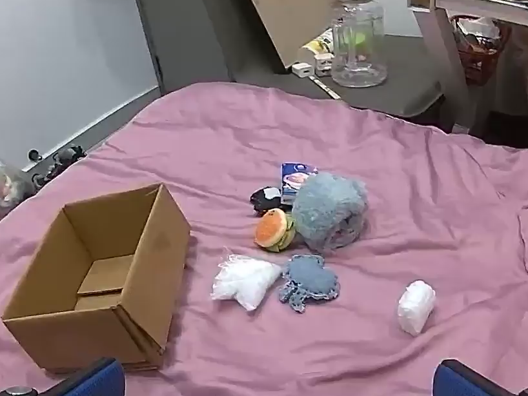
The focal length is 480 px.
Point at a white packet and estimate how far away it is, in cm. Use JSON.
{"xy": [243, 278], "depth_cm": 51.0}
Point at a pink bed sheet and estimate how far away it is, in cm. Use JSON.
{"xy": [516, 240], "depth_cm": 51.8}
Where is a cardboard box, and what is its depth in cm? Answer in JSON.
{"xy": [100, 287], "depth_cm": 56.9}
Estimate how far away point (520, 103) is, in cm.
101.1
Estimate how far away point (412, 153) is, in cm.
65.0
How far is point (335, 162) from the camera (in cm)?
68.1
